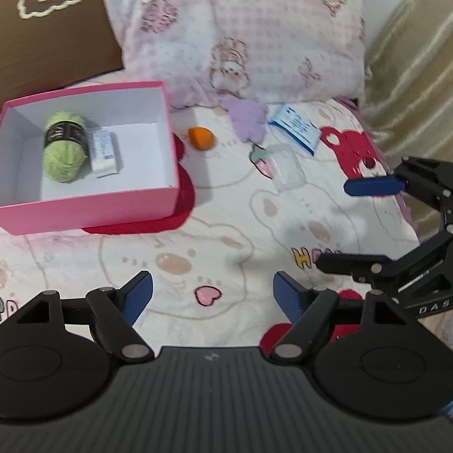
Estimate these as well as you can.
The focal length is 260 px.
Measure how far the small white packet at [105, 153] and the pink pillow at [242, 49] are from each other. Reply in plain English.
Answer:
About 348 mm, straight-line.
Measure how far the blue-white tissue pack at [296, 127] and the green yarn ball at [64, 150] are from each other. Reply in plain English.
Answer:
About 466 mm, straight-line.
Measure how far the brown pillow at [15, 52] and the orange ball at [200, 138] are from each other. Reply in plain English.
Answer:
About 416 mm, straight-line.
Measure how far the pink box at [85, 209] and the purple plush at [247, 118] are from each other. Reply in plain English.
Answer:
About 351 mm, straight-line.
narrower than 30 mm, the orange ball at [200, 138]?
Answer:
No.
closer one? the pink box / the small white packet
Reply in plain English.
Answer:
The pink box.
